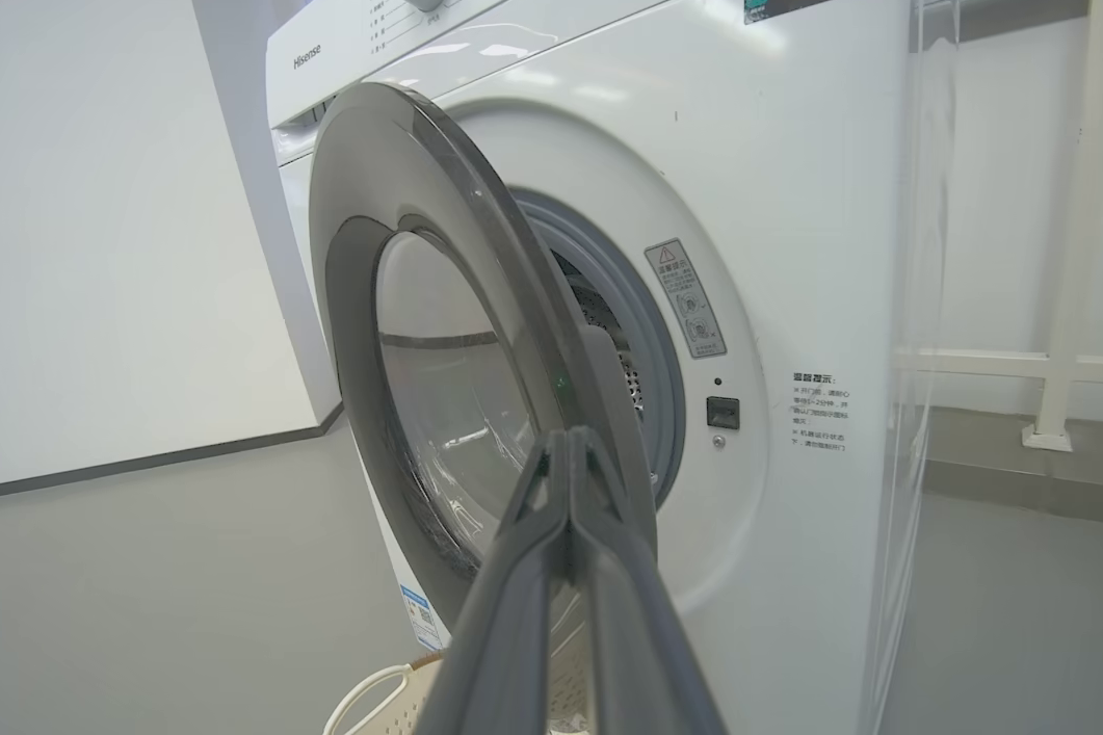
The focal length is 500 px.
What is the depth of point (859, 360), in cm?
25.8
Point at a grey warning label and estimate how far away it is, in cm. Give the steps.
Pixel: (687, 297)
Opposite edges: (661, 243), (714, 356)
Span in the image = √((714 − 661)² + (356 − 243)²) = 125 px
True span ≈ 8.0 cm
Depth = focal length × true span ÷ span in the image = 500 × 8.0 ÷ 125 = 32.0 cm
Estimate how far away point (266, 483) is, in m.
1.348
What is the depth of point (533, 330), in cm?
19.3
